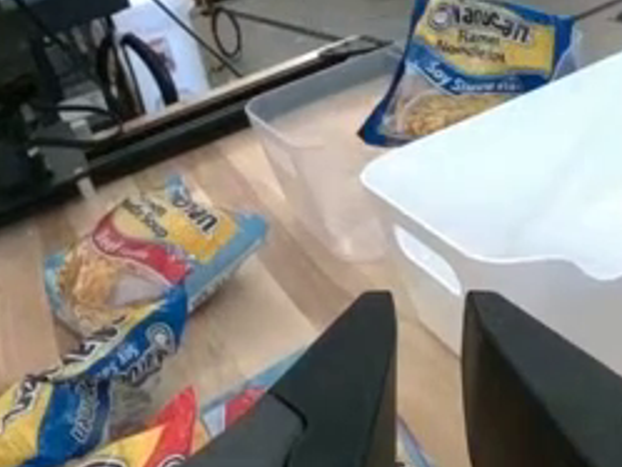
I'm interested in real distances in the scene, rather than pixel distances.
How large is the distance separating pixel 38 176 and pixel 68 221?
0.243 ft

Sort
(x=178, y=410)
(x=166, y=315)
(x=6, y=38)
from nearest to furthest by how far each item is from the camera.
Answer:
(x=178, y=410), (x=166, y=315), (x=6, y=38)

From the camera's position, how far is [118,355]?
15.08 inches

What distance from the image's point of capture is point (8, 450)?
0.317 metres

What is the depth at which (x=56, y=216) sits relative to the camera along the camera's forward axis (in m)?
0.727

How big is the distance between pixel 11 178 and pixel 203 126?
183 millimetres

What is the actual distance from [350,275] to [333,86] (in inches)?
11.70

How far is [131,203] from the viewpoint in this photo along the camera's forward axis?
537 mm

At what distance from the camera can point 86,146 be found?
2.592ft

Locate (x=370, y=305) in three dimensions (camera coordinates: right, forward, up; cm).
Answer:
(0.8, 9.9, -0.9)

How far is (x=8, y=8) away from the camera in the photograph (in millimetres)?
678

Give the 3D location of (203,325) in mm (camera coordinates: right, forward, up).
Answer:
(-60, 471, -52)

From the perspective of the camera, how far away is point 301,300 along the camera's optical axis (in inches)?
18.33

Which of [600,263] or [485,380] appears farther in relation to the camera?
[600,263]

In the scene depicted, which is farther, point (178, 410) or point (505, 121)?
point (505, 121)

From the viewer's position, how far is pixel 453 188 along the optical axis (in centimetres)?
43.0

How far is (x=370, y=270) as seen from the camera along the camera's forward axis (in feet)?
1.542

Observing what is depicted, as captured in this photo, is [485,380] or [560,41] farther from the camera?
[560,41]

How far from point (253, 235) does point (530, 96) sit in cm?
18.4

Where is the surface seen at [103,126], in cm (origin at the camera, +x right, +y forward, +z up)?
(-21.2, 84.1, 11.2)

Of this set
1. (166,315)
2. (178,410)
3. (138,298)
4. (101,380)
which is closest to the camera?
(178,410)

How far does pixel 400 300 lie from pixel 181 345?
128mm

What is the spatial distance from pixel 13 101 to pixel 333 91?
28.7 centimetres
